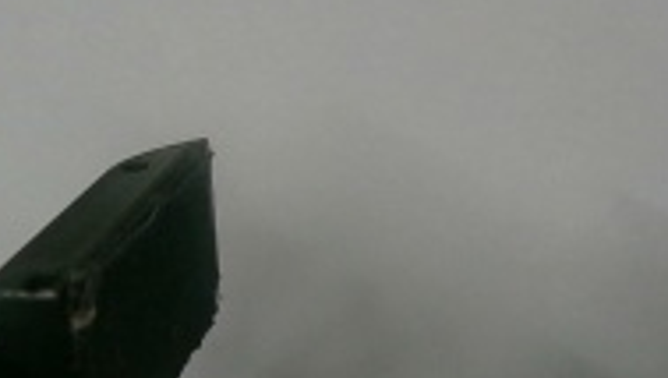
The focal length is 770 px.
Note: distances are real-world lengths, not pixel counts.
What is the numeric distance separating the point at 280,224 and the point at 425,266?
0.028 m

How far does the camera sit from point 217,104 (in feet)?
0.534

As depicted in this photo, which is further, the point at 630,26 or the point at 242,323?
the point at 630,26

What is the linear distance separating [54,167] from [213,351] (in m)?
0.051

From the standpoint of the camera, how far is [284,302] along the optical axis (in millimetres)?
137

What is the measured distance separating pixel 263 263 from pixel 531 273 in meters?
0.049

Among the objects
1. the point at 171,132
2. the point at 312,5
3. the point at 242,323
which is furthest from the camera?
the point at 312,5

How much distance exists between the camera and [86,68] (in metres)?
0.169

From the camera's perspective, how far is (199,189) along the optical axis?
3.78 inches

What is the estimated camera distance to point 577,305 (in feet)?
0.445

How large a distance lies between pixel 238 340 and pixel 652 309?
73 millimetres

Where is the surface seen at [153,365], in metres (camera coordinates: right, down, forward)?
(-0.019, 0.018, 0.083)

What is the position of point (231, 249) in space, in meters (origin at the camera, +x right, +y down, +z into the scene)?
(-0.018, 0.011, 0.143)

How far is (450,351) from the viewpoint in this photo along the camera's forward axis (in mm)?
131

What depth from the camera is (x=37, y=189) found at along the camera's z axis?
0.496 feet

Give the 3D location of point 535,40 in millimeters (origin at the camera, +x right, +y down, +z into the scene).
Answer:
(47, -35, 174)

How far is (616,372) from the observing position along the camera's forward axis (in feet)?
0.421

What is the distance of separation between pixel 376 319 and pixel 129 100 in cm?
7.1

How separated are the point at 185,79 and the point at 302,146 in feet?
0.102

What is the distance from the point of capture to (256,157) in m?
0.155

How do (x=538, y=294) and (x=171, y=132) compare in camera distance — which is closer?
(x=538, y=294)

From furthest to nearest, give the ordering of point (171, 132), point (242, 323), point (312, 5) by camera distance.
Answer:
point (312, 5), point (171, 132), point (242, 323)
